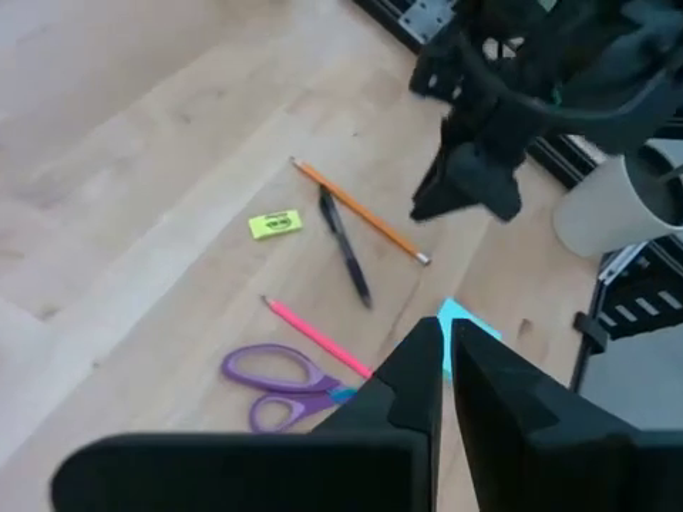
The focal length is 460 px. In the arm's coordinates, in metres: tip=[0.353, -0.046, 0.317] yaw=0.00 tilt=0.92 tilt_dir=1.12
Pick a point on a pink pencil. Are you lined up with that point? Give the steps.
Pink pencil: pixel (278, 307)
Going straight down, the gripper lands at: (218, 441)
Error right in the image ≈ 0.032 m
Error up in the image ≈ 0.115 m
Image right, in the arm's axes = (cos(yaw), sin(yaw)) = (cos(0.00), sin(0.00)) = (1.000, 0.000)
Image up, in the arm's axes = (-sin(yaw), cos(yaw)) = (0.000, 1.000)
Move = error right · image right + error up · image up = 0.032 · (1.000, 0.000) + 0.115 · (0.000, 1.000) = (0.032, 0.115) m
Goal = tip + move = (0.353, -0.046) + (0.032, 0.115) = (0.385, 0.069) m
Length of the move = √(0.032² + 0.115²) = 0.119 m
Lined up (within 0.02 m)? 0.119 ≥ 0.02, so no
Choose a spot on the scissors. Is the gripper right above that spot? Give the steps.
Scissors: pixel (309, 397)
Going straight down, the gripper lands at: (218, 441)
Error right in the image ≈ 0.068 m
Error up in the image ≈ 0.038 m
Image right, in the arm's axes = (cos(yaw), sin(yaw)) = (cos(0.00), sin(0.00)) = (1.000, 0.000)
Image up, in the arm's axes = (-sin(yaw), cos(yaw)) = (0.000, 1.000)
Move = error right · image right + error up · image up = 0.068 · (1.000, 0.000) + 0.038 · (0.000, 1.000) = (0.068, 0.038) m
Goal = tip + move = (0.353, -0.046) + (0.068, 0.038) = (0.421, -0.008) m
Length of the move = √(0.068² + 0.038²) = 0.078 m
Lined up (within 0.02 m)? 0.078 ≥ 0.02, so no
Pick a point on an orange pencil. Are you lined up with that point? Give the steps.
Orange pencil: pixel (407, 246)
Going straight down, the gripper lands at: (218, 441)
Error right in the image ≈ 0.165 m
Error up in the image ≈ 0.209 m
Image right, in the arm's axes = (cos(yaw), sin(yaw)) = (cos(0.00), sin(0.00)) = (1.000, 0.000)
Image up, in the arm's axes = (-sin(yaw), cos(yaw)) = (0.000, 1.000)
Move = error right · image right + error up · image up = 0.165 · (1.000, 0.000) + 0.209 · (0.000, 1.000) = (0.165, 0.209) m
Goal = tip + move = (0.353, -0.046) + (0.165, 0.209) = (0.518, 0.163) m
Length of the move = √(0.165² + 0.209²) = 0.266 m
Lined up (within 0.02 m)? 0.266 ≥ 0.02, so no
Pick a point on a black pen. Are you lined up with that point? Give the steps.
Black pen: pixel (327, 206)
Going straight down, the gripper lands at: (218, 441)
Error right in the image ≈ 0.069 m
Error up in the image ≈ 0.232 m
Image right, in the arm's axes = (cos(yaw), sin(yaw)) = (cos(0.00), sin(0.00)) = (1.000, 0.000)
Image up, in the arm's axes = (-sin(yaw), cos(yaw)) = (0.000, 1.000)
Move = error right · image right + error up · image up = 0.069 · (1.000, 0.000) + 0.232 · (0.000, 1.000) = (0.069, 0.232) m
Goal = tip + move = (0.353, -0.046) + (0.069, 0.232) = (0.422, 0.186) m
Length of the move = √(0.069² + 0.232²) = 0.242 m
Lined up (within 0.02 m)? 0.242 ≥ 0.02, so no
